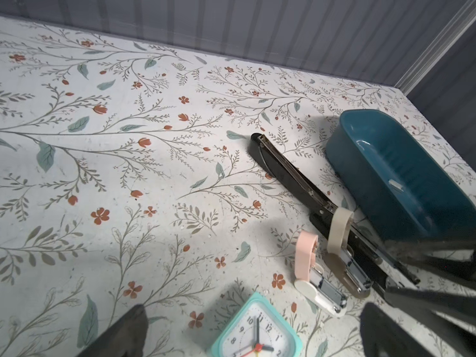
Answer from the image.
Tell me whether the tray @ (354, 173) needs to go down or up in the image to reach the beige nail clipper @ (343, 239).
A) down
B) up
A
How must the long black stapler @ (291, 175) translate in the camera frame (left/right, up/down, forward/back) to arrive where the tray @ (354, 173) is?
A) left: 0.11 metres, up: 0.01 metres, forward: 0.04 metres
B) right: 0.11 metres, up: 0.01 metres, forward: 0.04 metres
B
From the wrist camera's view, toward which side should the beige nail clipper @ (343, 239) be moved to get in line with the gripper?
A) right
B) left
B
